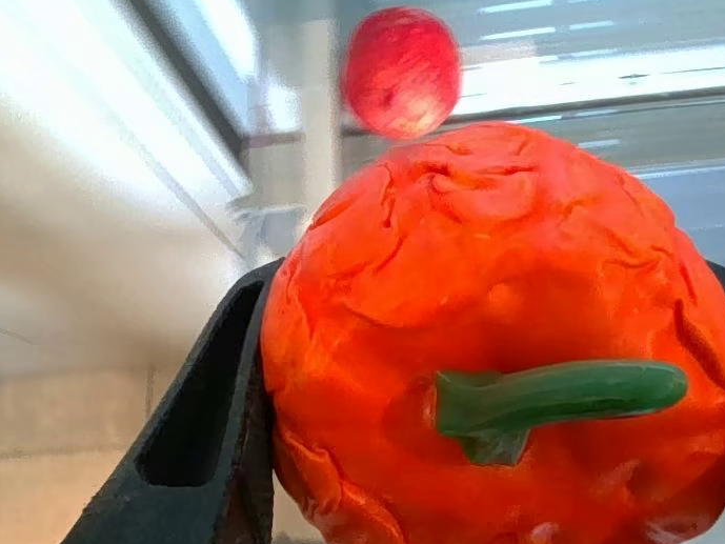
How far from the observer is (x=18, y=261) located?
75.9cm

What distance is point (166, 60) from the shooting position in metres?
0.470

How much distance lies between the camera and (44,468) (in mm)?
1345

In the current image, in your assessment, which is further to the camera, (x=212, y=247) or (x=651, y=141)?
(x=212, y=247)

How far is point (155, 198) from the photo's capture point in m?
0.646

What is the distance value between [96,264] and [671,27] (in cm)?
61.7

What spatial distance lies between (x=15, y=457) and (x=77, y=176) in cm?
97.2

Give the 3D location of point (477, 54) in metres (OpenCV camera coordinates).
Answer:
(0.080, -0.151, 0.473)

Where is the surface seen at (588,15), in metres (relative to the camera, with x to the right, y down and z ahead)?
(0.155, -0.176, 0.459)

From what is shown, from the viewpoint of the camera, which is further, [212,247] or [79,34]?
[212,247]

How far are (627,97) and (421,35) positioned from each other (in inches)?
6.60

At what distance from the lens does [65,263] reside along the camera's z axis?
0.767 meters

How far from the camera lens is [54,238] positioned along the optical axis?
0.709 metres

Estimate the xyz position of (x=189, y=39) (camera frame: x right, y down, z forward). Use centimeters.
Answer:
(-10.7, -14.5, 44.8)

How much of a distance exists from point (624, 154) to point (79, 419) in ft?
3.908

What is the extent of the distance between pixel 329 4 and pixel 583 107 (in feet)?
0.632

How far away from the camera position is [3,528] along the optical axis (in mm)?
1336

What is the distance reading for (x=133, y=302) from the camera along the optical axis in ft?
2.935

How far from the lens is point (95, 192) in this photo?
0.627 meters
